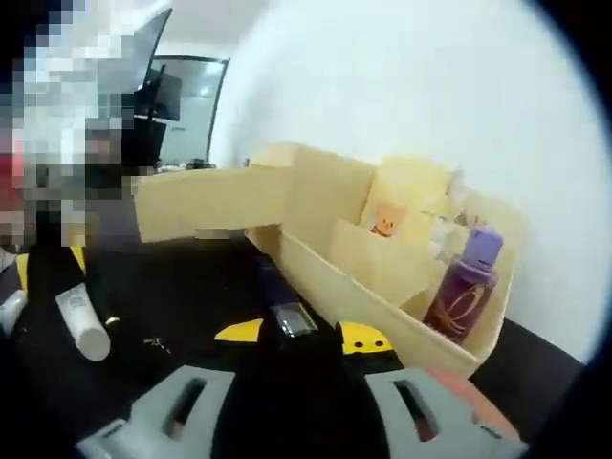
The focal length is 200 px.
dist pixel [142, 137] to pixel [226, 83] in cm? No need to be exact. Digits only.
=> 142
What depth does the camera see pixel [201, 103] at in cm? No need to be exact. Digits only.
=> 189
Roughly how far is pixel [201, 103] from pixel [308, 260] in the actual scene in cm? No need to be exact. Digits only.
=> 263
